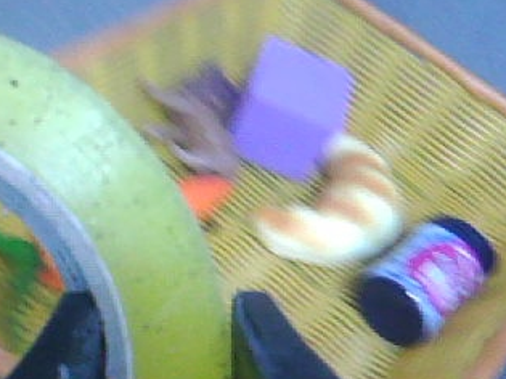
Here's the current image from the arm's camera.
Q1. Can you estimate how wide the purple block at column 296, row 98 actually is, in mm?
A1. 66 millimetres

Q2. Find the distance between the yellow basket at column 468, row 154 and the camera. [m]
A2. 0.538 metres

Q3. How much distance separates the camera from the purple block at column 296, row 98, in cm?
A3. 50.4 centimetres

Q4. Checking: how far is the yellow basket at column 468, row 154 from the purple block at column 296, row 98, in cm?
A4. 13.1 centimetres

